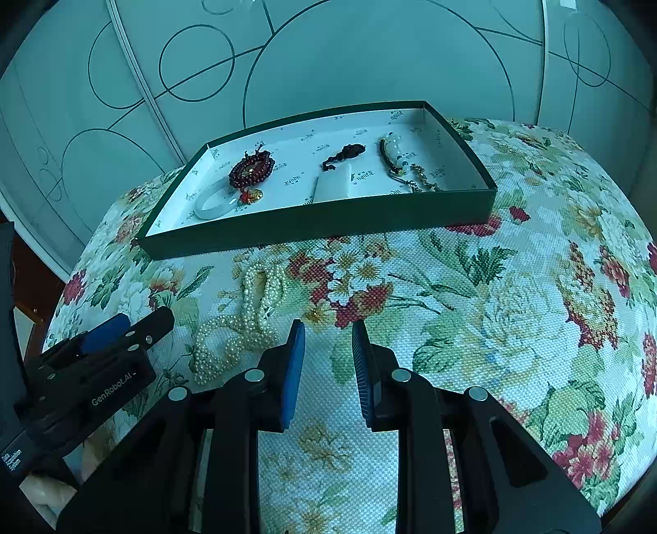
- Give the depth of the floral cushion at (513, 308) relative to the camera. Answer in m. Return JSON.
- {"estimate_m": 0.131}
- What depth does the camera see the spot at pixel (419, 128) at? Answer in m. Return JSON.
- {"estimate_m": 0.291}
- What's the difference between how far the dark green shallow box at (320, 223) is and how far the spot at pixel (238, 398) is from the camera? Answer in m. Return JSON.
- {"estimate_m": 0.121}
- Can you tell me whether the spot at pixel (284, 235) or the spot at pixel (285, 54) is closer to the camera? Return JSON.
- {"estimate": "spot at pixel (284, 235)"}
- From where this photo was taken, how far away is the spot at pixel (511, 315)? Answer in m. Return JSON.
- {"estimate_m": 0.129}
